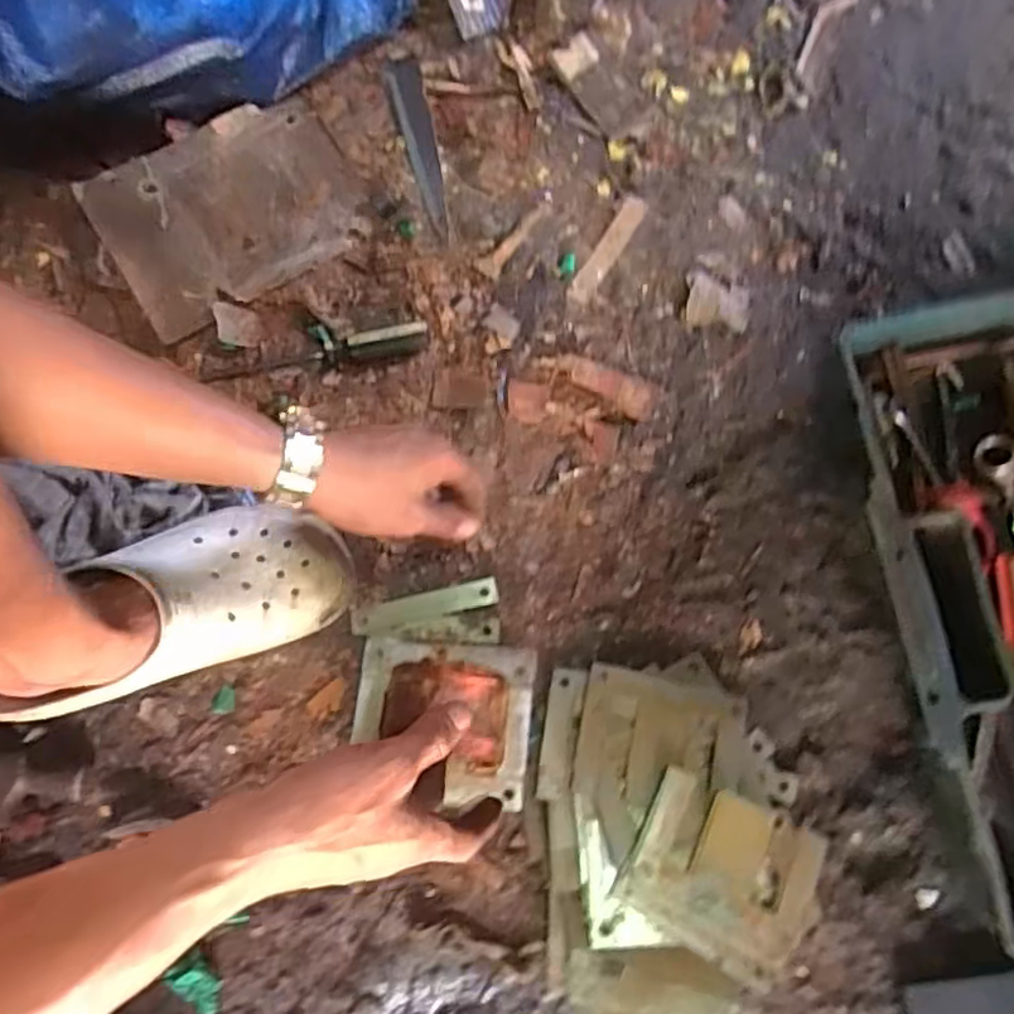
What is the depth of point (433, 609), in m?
0.584
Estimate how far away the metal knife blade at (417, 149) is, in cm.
66.8
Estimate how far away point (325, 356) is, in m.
0.607
